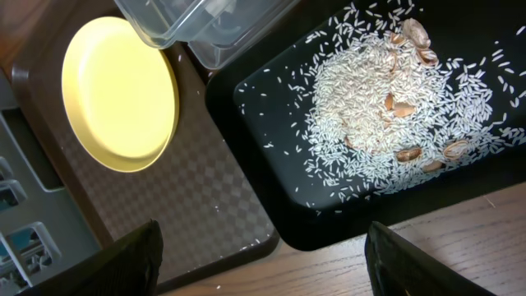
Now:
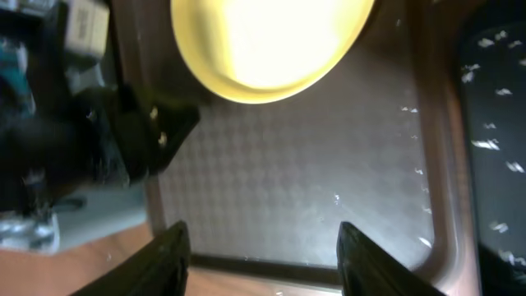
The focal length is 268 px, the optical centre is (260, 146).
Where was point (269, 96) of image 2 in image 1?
[151, 161]
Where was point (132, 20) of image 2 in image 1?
[53, 138]
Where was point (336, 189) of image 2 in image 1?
[215, 203]
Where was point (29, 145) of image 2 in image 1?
moved
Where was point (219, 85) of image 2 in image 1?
[121, 164]
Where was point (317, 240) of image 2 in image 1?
[220, 240]
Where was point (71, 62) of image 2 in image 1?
moved
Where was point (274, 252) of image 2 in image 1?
[201, 259]
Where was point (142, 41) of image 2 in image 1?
[65, 150]
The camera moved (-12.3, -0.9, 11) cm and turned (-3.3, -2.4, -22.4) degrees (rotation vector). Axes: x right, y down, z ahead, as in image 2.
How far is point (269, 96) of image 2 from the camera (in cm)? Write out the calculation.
Same point in image 1: (151, 161)
Lens distortion: small
Without the rotation = (151, 161) rotated by (3.3, 2.4, 22.4) degrees = (169, 106)
Shift in x = 169 - 269 = -100 px
Pixels from centre = 169 - 260 = -91 px
Depth = (focal length * move right - pixels from centre * move ahead) / shift = (268 * (-12.3) - (-91) * 11) / (-100) = (-3296.4 - (-1001)) / (-100) = -2295.4 / (-100) = 23.0 cm
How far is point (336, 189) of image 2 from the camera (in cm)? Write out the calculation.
Same point in image 1: (215, 203)
Lens distortion: small
Without the rotation = (215, 203) rotated by (3.3, 2.4, 22.4) degrees = (211, 168)
Shift in x = 211 - 336 = -125 px
Pixels from centre = 211 - 260 = -49 px
Depth = (focal length * move right - pixels from centre * move ahead) / shift = (268 * (-12.3) - (-49) * 11) / (-125) = (-3296.4 - (-539)) / (-125) = -2757.4 / (-125) = 22.1 cm
